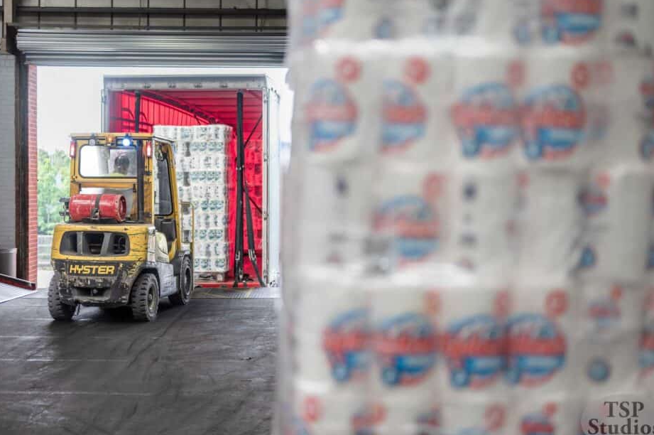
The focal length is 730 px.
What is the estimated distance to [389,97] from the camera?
2.09 meters

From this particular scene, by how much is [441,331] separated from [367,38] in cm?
87

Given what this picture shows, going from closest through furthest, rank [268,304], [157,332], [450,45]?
[450,45]
[157,332]
[268,304]

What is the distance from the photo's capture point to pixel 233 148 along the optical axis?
498 inches

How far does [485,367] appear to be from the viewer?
2.13 metres

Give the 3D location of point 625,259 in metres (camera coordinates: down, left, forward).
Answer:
(0.12, -0.88, 2.16)

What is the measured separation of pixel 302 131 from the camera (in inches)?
86.3

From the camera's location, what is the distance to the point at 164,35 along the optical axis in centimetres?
1281

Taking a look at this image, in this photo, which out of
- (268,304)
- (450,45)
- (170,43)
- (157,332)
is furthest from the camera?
(170,43)

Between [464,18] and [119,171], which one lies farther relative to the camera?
[119,171]

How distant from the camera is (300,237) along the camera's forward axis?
2.19m

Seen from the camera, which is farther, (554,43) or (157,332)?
(157,332)

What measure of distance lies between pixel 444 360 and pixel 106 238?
7.43m

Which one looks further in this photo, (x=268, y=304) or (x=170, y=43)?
(x=170, y=43)

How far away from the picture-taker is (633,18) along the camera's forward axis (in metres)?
2.14

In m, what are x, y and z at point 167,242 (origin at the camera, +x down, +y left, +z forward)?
(0.35, 2.25, 10.31)

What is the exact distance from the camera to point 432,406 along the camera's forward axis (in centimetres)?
214

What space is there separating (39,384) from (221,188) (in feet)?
20.7

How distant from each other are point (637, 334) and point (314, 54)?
1273mm

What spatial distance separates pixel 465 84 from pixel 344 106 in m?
0.35

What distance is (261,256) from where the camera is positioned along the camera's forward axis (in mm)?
12509

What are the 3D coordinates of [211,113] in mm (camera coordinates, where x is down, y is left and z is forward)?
(-2076, 2296, 14575)

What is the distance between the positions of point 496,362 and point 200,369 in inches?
199
